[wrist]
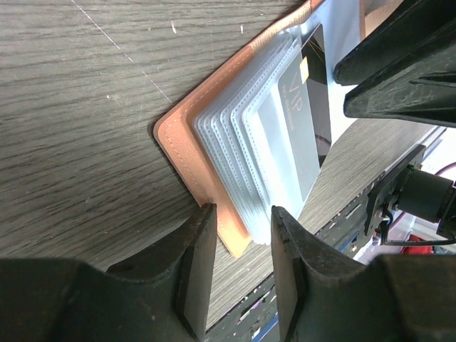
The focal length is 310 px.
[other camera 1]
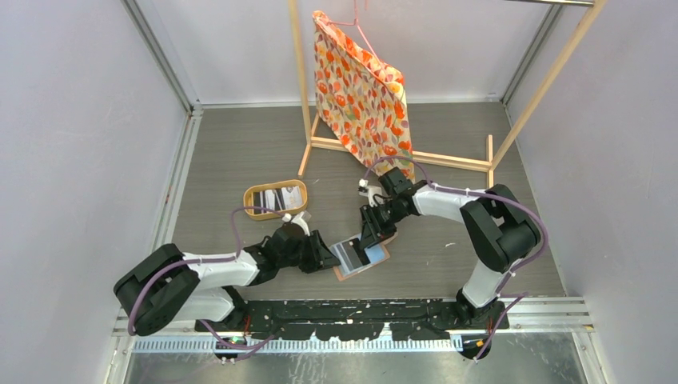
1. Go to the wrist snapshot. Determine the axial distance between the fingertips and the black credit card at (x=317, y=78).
5.9 centimeters
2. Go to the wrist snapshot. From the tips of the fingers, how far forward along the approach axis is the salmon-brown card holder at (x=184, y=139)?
0.7 centimeters
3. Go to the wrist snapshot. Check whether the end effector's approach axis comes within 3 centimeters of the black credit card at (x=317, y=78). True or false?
False
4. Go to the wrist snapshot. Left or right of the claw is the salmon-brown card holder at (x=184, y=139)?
Left
